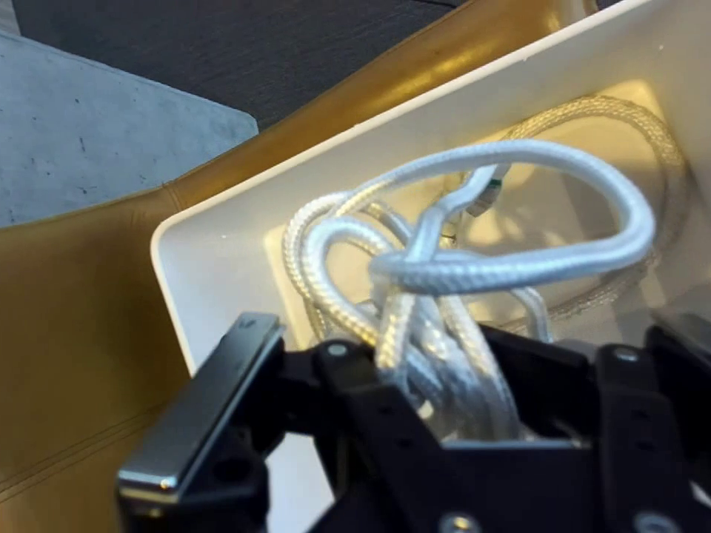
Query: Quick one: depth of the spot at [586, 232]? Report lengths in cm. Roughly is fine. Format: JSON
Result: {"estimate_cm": 45}
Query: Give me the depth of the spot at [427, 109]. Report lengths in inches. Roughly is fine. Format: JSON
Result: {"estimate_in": 13}
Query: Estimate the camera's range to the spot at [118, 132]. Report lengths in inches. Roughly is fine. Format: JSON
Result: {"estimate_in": 31}
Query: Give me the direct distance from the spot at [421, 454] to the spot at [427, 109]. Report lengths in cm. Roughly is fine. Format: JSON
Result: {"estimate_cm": 28}
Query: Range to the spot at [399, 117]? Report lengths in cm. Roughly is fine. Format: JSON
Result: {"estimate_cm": 33}
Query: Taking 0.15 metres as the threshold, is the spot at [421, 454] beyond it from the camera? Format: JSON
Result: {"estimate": false}
